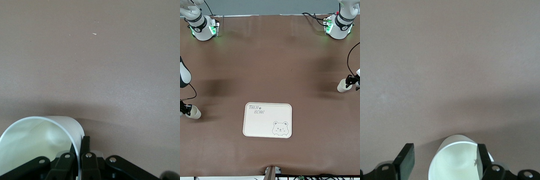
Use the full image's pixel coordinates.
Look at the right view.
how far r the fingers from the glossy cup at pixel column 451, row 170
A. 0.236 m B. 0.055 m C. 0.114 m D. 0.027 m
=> C
